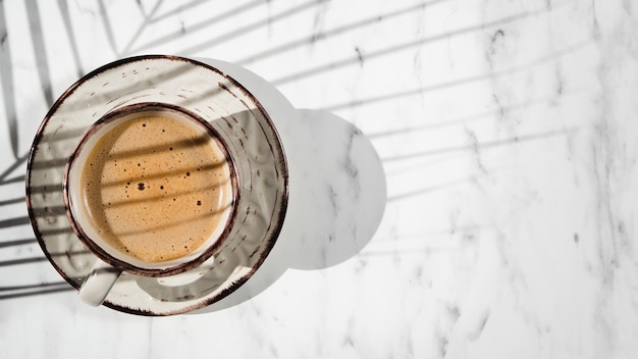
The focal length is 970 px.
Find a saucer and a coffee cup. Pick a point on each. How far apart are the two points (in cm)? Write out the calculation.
Saucer: pixel (230, 126), depth: about 54.6 cm
Coffee cup: pixel (149, 194), depth: about 53.4 cm
Offset across the image: about 5.8 cm
Depth offset = 54.6 - 53.4 = 1.2 cm
Total distance = sqrt(offset across the image^2 + depth offset^2) = sqrt(5.8^2 + 1.2^2) = 5.9 cm
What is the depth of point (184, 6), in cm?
57.1
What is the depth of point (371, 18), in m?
0.577
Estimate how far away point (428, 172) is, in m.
0.576
